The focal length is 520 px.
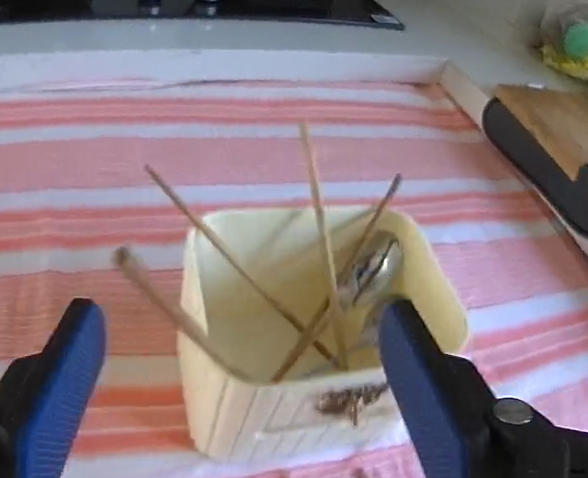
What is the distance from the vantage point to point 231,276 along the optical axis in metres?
0.35

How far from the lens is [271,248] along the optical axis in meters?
0.36

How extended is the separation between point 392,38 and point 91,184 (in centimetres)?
54.1

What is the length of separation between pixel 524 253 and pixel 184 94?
46.3cm

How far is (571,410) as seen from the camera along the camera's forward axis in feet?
1.39

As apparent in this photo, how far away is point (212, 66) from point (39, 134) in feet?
0.81

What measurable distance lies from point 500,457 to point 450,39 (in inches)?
34.93

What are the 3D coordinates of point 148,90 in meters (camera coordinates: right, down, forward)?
(-0.185, -0.189, 0.626)

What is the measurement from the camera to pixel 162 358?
383 millimetres

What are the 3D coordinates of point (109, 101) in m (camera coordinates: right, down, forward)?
(-0.226, -0.167, 0.591)

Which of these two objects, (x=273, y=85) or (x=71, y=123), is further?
(x=273, y=85)

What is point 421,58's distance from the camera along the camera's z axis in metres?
0.76

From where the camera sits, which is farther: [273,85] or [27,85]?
[273,85]

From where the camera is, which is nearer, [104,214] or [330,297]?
[330,297]

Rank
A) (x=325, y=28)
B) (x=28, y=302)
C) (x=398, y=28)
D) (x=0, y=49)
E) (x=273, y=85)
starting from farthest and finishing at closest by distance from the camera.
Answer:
(x=398, y=28) > (x=325, y=28) > (x=273, y=85) > (x=0, y=49) > (x=28, y=302)

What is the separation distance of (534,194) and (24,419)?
2.282ft

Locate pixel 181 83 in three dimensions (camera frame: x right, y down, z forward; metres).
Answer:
(-0.147, -0.204, 0.649)

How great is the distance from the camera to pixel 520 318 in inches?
19.38

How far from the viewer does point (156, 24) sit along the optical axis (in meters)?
0.65

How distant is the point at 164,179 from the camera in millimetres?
520

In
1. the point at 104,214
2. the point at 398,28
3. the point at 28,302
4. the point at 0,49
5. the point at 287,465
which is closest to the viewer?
the point at 287,465

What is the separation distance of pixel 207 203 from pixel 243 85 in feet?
0.79

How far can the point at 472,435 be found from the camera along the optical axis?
0.275 feet
